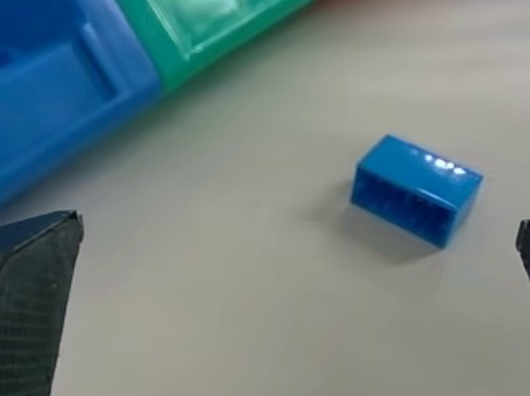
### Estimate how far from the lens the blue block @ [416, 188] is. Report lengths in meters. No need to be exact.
0.18 meters

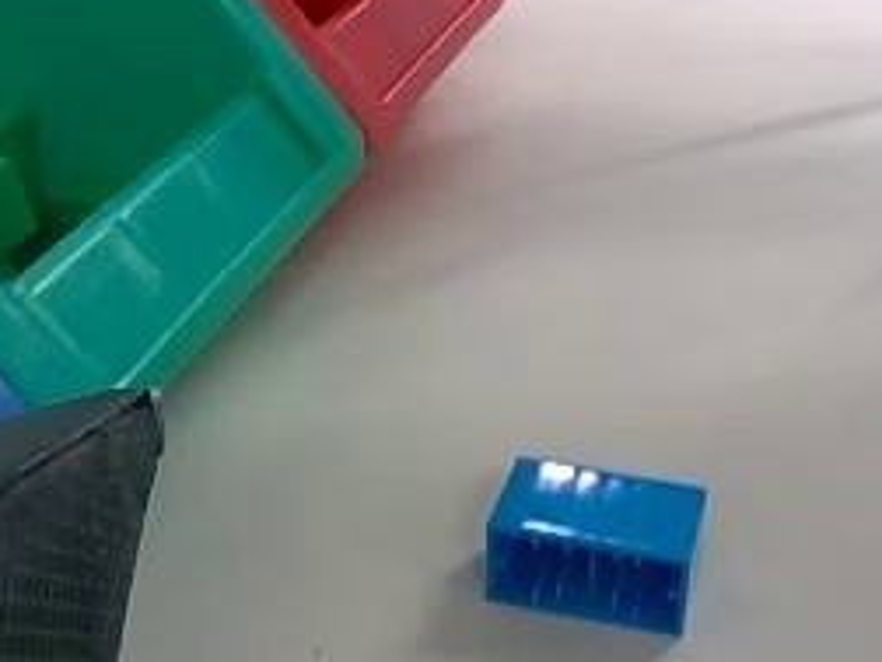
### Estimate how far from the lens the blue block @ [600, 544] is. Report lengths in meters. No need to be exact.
0.21 meters

